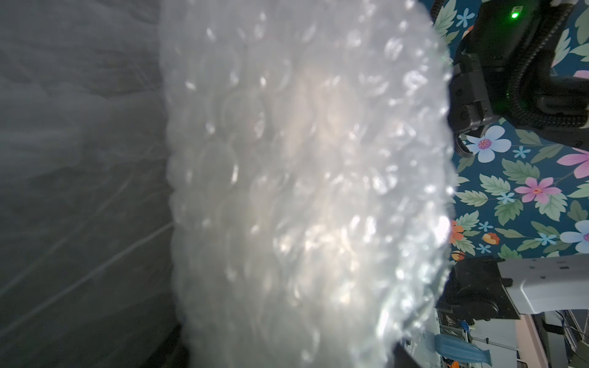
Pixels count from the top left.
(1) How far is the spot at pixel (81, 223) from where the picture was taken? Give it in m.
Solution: 0.061 metres
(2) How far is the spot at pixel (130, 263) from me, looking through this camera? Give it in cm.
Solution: 7.0 centimetres
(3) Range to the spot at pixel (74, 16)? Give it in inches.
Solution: 2.5 inches
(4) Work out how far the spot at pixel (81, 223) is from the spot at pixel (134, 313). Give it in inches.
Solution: 1.3 inches
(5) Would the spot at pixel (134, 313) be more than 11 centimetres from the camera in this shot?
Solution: no
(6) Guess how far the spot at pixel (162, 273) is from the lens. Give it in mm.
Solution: 77 millimetres
